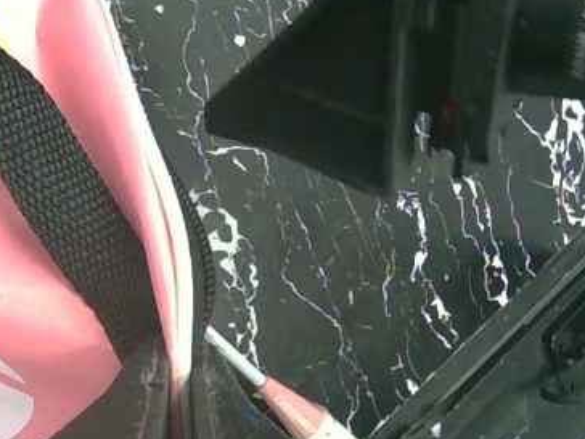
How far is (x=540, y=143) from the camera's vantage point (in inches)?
21.55

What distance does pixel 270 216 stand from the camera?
1.291 ft

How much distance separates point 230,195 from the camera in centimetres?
37.6

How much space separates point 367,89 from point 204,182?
0.17m

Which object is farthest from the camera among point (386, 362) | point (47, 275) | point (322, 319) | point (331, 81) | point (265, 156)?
point (386, 362)

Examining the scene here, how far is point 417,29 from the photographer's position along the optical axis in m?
0.19

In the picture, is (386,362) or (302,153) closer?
(302,153)

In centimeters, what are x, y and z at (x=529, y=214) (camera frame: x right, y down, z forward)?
(17.1, -0.2, 54.3)

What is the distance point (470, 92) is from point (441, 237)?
292mm

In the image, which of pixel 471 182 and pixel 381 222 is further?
pixel 471 182

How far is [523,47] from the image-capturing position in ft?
0.64

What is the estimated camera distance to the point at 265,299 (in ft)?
1.29

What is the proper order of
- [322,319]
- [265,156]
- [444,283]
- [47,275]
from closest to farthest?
1. [47,275]
2. [265,156]
3. [322,319]
4. [444,283]

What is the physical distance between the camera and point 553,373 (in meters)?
0.57

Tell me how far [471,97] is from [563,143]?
0.40m

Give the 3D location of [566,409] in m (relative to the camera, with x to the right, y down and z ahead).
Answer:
(0.220, 0.155, 0.592)

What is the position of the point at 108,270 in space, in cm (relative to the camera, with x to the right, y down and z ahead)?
(-3.9, 1.1, 14.5)

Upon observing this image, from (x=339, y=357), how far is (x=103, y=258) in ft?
1.00

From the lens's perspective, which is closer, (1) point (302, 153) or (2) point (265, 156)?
(1) point (302, 153)

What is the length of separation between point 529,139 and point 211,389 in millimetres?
474

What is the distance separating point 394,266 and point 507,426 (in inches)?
7.18

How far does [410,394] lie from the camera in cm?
47.4

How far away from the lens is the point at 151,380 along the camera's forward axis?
0.367ft
